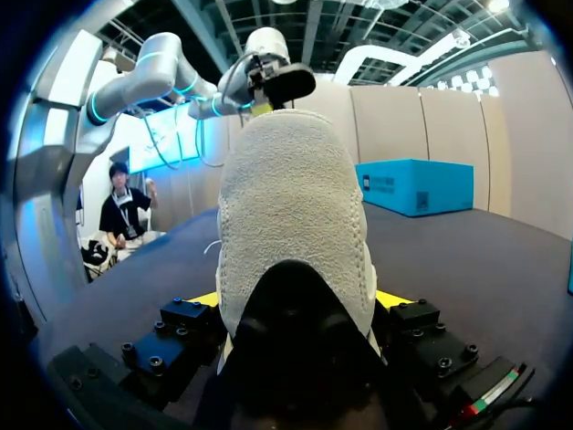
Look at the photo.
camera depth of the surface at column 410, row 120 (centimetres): 154.2
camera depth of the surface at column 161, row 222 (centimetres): 193.2
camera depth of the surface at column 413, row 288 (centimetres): 14.7
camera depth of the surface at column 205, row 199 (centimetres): 191.6
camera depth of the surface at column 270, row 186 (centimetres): 8.1
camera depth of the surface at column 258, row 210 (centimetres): 8.0
